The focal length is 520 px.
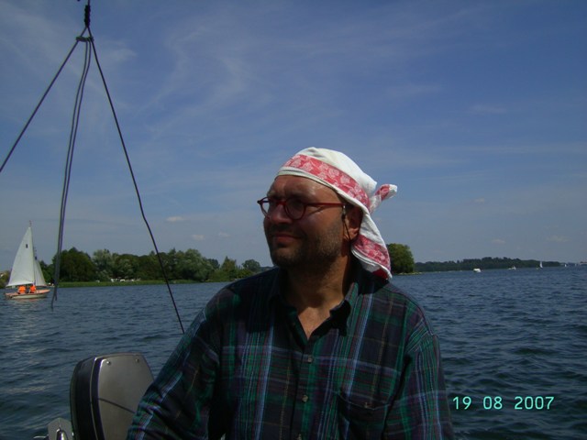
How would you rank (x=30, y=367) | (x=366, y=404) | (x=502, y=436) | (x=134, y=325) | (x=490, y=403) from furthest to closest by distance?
1. (x=134, y=325)
2. (x=30, y=367)
3. (x=490, y=403)
4. (x=502, y=436)
5. (x=366, y=404)

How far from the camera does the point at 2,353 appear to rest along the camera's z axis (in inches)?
563

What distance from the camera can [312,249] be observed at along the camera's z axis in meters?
2.06

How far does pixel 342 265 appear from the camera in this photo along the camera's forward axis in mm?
2213

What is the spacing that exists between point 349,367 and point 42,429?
629 centimetres

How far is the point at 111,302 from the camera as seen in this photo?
124 feet

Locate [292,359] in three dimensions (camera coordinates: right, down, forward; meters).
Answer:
(-0.01, 0.55, 2.03)

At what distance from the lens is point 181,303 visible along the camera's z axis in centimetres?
3020

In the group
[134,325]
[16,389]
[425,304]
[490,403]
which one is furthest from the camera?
[425,304]

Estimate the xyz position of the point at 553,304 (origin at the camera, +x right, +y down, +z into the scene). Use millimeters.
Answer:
(10313, 3365, 20453)

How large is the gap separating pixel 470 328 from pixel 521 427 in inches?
330

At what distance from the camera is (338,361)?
6.55ft

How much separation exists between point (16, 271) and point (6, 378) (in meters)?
36.0

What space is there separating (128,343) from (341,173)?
12957mm

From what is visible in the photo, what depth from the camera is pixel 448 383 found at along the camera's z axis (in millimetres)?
8242

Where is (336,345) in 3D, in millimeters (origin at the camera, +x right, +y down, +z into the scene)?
(168, 493, 2029)

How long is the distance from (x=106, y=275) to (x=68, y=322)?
2373 inches

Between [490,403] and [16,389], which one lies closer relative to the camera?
[490,403]

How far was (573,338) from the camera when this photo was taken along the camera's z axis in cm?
1212

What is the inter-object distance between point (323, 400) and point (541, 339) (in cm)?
1181

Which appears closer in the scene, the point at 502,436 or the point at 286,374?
the point at 286,374

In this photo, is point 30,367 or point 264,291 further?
point 30,367

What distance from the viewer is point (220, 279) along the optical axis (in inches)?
2837
